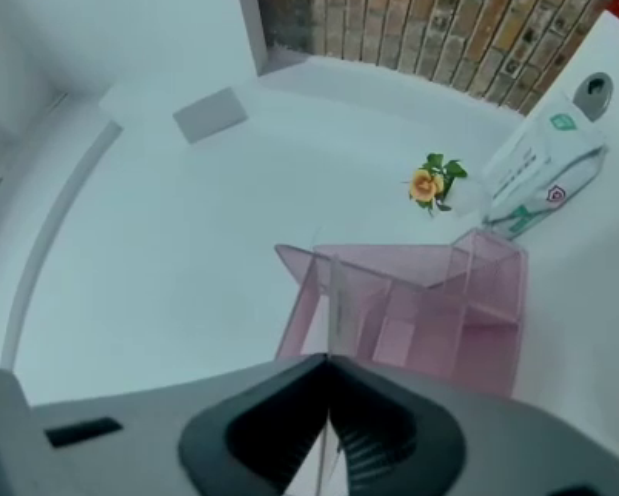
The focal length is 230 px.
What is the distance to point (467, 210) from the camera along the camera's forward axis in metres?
0.364

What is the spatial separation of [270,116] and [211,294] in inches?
23.34

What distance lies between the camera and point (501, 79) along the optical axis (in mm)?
427

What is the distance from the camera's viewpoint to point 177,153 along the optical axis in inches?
30.11

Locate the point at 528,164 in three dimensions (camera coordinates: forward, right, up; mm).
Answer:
(174, 228, 90)

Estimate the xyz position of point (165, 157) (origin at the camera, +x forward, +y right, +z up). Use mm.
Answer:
(765, -532, 324)

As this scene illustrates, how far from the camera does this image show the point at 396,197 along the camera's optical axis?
2.052 feet

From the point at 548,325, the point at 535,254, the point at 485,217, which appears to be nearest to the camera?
the point at 548,325

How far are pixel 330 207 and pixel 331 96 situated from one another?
1.048 feet

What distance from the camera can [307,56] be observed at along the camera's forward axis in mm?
638

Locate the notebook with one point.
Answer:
(319,473)

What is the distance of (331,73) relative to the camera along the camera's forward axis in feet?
2.009

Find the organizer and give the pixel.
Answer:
(422, 307)

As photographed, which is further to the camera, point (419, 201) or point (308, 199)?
point (308, 199)

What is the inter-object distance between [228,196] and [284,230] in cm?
21.1

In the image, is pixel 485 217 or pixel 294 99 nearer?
pixel 485 217

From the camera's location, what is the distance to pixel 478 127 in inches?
20.22

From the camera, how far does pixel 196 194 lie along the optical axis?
27.36 inches

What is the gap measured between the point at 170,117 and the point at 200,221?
15.15 inches
